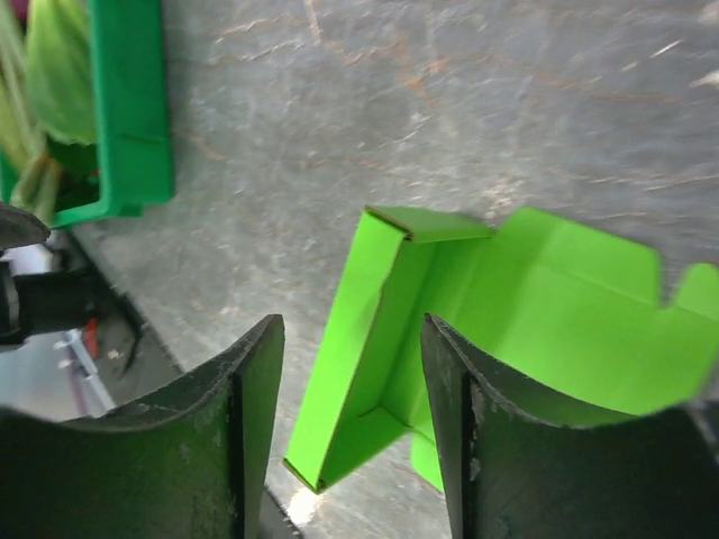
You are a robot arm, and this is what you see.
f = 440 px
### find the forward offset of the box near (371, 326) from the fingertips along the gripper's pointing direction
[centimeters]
Approx. 0.9 centimeters.

